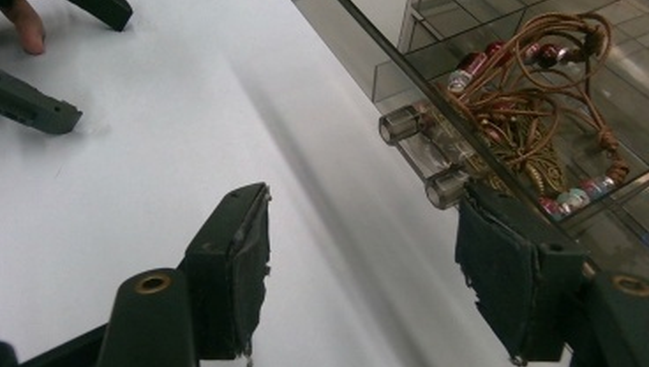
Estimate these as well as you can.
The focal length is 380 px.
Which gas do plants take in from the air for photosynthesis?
Carbon dioxide

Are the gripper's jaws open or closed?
They are open.

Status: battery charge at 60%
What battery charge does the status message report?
The battery charge is reported as 60%.

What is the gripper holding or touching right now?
The gripper isn't holding anything.

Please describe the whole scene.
A gripper with dark, worn pads is above a plain white surface. On the right is a clear plastic organiser with brown cord jewellery and beads inside it. At the top left, part of a hand and some other black parts can be seen.

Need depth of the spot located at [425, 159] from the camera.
The z-distance from the camera to the spot located at [425, 159] is 11.2 centimetres.

